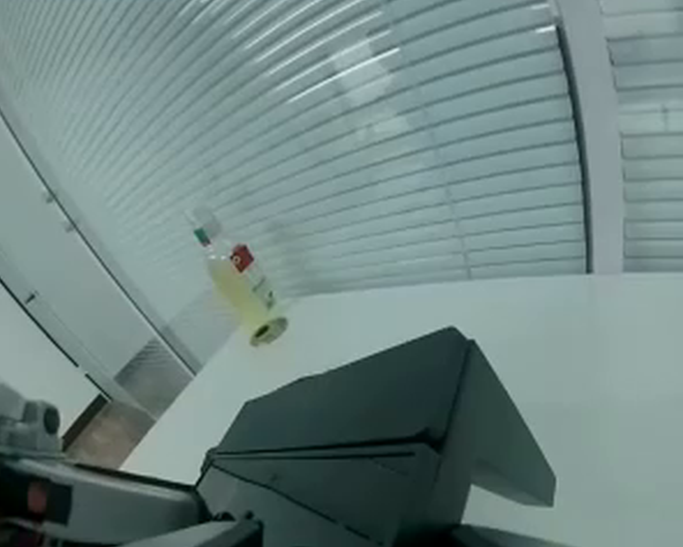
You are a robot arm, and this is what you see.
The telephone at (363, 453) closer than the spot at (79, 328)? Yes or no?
Yes.
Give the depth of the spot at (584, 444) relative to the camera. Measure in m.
0.187 meters.
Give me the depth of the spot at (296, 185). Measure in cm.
50.9 centimeters.
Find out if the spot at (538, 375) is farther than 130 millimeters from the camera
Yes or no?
Yes.
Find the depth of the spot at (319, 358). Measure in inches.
15.9 inches.
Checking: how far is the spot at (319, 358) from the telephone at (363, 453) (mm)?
304 millimeters.
